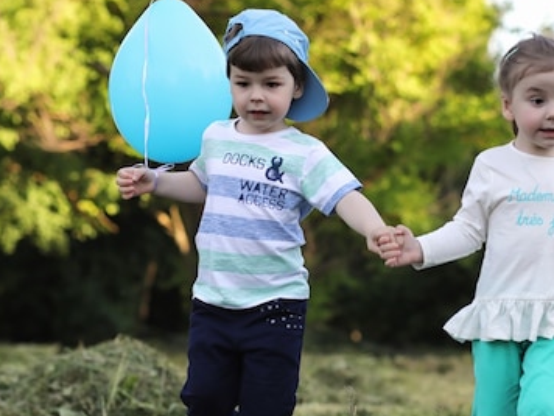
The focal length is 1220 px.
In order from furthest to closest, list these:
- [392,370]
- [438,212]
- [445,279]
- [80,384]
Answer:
[445,279] > [438,212] > [392,370] > [80,384]

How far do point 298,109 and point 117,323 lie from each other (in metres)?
17.1

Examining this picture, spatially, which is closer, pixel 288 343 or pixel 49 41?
pixel 288 343

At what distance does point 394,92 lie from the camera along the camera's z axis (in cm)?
1366

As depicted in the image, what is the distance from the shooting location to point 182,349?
55.2ft

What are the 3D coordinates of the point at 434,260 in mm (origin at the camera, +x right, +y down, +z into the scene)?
(508, 170, 3910)

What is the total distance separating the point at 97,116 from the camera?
13787 mm

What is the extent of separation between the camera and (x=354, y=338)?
20075 millimetres

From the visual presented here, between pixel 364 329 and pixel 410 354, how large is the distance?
2.84 meters

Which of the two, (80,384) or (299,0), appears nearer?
(80,384)

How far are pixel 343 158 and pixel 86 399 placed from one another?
734 cm

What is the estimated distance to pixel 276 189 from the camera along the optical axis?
3.95 metres

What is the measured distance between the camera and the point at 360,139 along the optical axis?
13.7 m

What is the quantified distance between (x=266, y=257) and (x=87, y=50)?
1082 cm

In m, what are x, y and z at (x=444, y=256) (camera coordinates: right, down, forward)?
(0.54, 0.16, 3.95)

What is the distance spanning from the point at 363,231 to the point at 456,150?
10288mm

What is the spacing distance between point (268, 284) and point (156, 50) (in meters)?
1.05

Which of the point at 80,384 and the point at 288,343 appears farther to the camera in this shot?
the point at 80,384

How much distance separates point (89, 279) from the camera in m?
21.4

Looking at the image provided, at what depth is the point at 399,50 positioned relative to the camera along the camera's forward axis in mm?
12999

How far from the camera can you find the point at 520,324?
3.84 m

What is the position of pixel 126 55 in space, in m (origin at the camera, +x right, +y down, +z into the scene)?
(-0.55, -0.56, 4.52)

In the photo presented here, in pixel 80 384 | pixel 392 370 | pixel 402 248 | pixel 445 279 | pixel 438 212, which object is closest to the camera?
pixel 402 248
